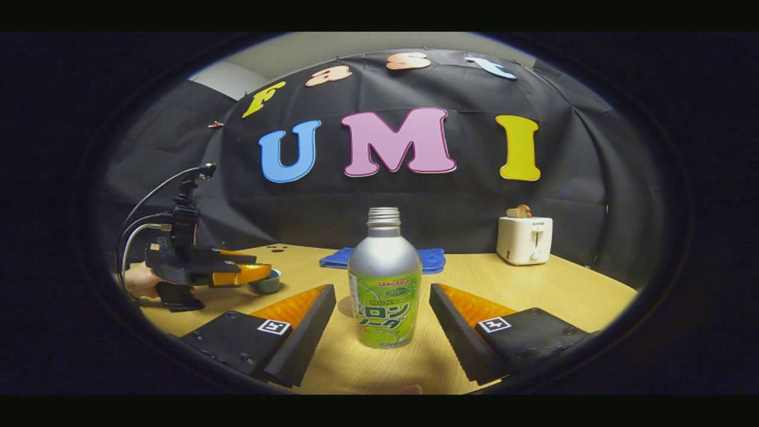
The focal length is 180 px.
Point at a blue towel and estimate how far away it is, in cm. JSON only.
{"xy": [433, 255], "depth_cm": 50.3}
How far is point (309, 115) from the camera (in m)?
0.521
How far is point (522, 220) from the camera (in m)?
0.369
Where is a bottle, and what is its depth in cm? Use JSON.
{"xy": [383, 263], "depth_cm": 14.7}
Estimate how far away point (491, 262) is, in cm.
44.8
